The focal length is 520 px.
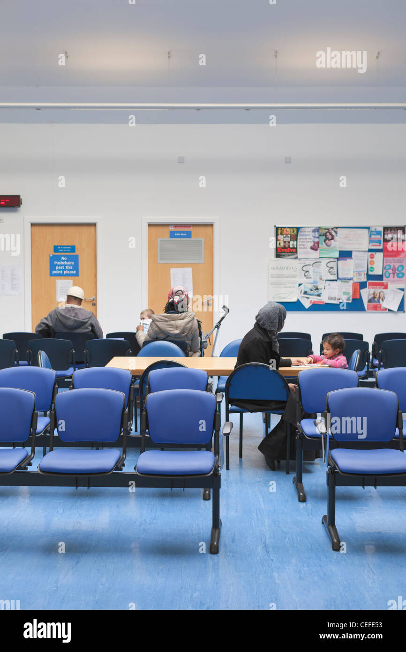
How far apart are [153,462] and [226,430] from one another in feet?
1.51

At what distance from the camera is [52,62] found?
6512 millimetres

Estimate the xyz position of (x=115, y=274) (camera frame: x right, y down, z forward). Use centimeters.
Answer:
(-131, -78, 775)

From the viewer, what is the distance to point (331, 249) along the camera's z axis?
7684 mm

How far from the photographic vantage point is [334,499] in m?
2.83

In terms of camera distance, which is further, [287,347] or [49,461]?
[287,347]

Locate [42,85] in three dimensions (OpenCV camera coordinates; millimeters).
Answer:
(-2270, -3397, 7316)

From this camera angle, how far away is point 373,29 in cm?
565

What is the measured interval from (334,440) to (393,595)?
1061 millimetres

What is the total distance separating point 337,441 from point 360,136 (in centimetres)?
587

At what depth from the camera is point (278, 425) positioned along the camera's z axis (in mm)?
3955

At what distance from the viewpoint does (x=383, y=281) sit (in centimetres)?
773

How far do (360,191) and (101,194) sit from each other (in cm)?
384

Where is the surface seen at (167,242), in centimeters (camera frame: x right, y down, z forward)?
(-54, -125, 774)

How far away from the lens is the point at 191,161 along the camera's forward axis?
7.64 m

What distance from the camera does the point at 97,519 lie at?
3.09 meters

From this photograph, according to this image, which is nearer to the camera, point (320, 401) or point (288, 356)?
point (320, 401)

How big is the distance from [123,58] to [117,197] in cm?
192

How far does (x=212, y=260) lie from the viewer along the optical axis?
7793 millimetres
